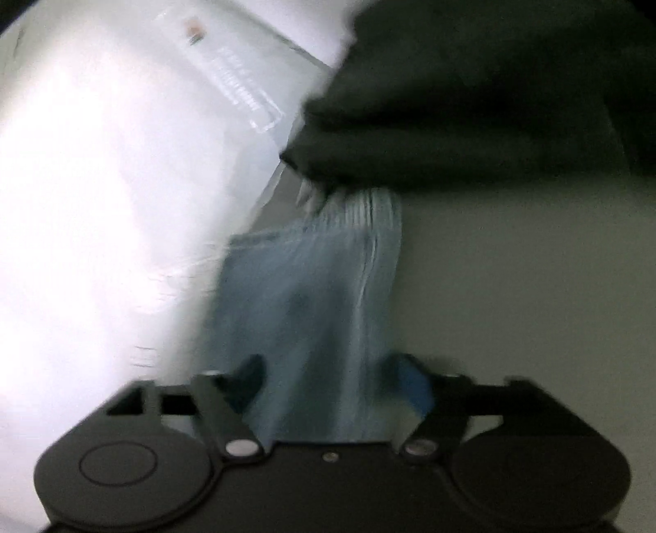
what is distance of the point at [482, 298] to the camera
Answer:
0.153 m
Guess how far the point at [457, 273] is from the lens.
Answer:
0.168 m
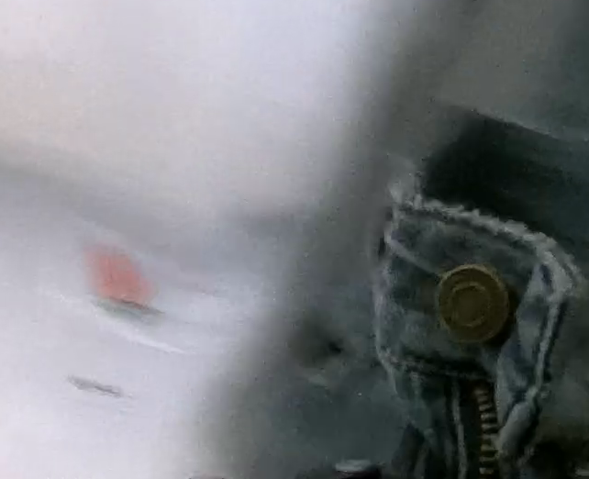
what is distance of the point at [68, 335] to the camera
Answer:
0.557 m
Guess how far the point at [203, 223] is from the lens.
Answer:
0.513 m
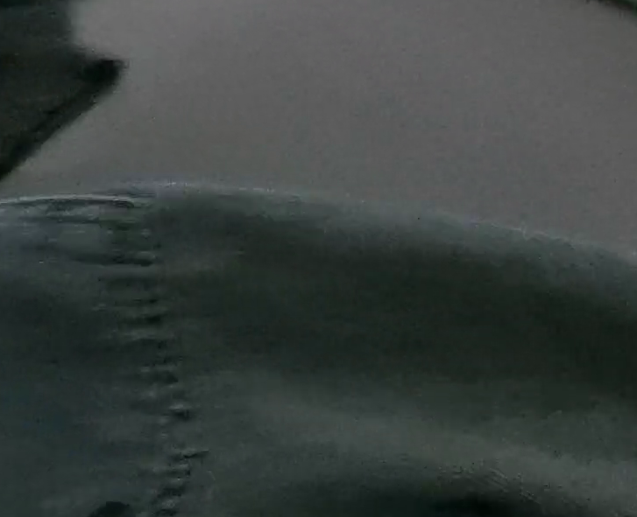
what is distance of the point at [149, 117] to the camera
Answer:
0.245 m
Guess how far the point at [551, 62] is from the lens.
Answer:
0.280 m
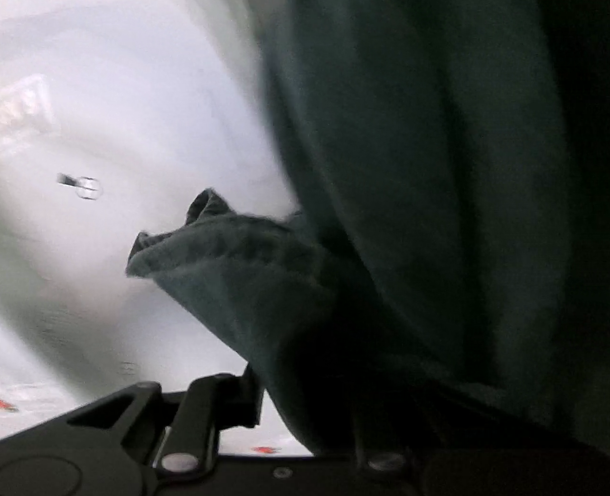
what is distance of the point at [97, 269] to the camera
Answer:
0.414 m
Guess how far the point at [217, 355] is from the lens.
Answer:
0.550 m
